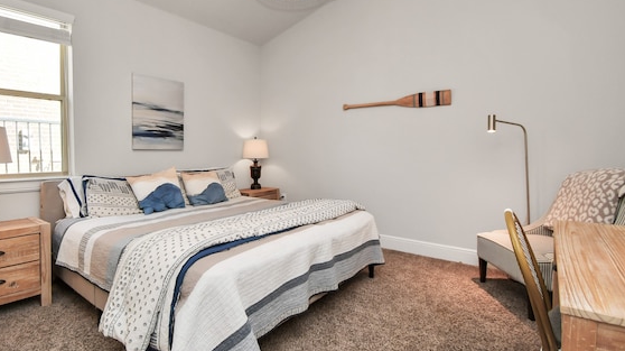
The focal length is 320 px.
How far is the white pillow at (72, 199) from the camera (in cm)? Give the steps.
Edge pixels: (71, 176), (73, 218)
Actual size ≈ 34.9 cm
Apparent size = √((73 - 71)² + (218 - 176)²) = 42 px
Distance = focal length × actual size / apparent size = 320 × 34.9 / 42 = 265.9 cm
